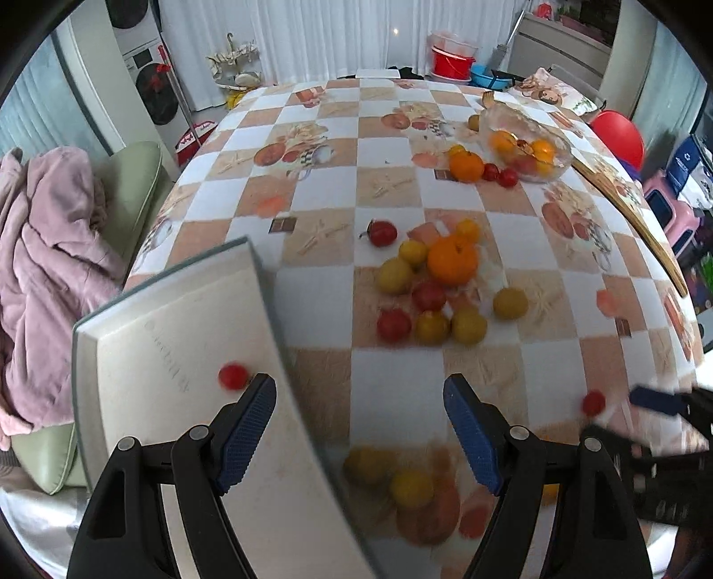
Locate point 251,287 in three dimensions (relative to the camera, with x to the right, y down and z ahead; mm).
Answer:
(-84, -13, 203)

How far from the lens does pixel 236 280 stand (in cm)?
20.6

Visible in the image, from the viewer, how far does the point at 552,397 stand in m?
0.16

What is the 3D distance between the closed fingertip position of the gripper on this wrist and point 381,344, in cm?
5.8

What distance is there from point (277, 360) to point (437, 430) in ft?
0.38

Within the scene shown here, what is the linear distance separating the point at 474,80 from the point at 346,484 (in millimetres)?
2408

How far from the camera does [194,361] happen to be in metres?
0.18

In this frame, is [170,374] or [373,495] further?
[170,374]

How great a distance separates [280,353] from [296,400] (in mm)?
33

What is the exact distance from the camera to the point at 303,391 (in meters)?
0.17

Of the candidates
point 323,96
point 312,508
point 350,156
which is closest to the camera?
point 312,508

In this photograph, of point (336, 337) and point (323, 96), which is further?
point (323, 96)

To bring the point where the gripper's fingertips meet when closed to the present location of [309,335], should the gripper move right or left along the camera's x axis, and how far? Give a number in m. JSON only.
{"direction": "left", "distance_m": 0.035}

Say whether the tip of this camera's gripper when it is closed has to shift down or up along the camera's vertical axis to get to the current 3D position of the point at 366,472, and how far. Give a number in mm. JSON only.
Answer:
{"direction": "down", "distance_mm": 60}

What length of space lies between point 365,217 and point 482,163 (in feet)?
0.45

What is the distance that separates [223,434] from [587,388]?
244 millimetres

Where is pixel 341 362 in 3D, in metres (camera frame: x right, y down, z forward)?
(-0.012, 0.039, 0.181)

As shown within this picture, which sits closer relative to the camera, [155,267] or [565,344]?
[565,344]

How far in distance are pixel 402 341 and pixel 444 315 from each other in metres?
0.03

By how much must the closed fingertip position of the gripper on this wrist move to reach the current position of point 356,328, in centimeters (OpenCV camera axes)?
(-0.1, -1.8, 6.1)

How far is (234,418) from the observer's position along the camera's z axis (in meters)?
0.08

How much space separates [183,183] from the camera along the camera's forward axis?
10.79 inches

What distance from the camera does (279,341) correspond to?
0.18m

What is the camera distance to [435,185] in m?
0.25

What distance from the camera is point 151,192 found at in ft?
1.76

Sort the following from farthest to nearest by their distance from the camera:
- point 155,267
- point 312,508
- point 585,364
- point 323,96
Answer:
1. point 323,96
2. point 155,267
3. point 585,364
4. point 312,508

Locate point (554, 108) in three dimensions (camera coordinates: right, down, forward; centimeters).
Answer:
(42.4, -42.5, 36.6)
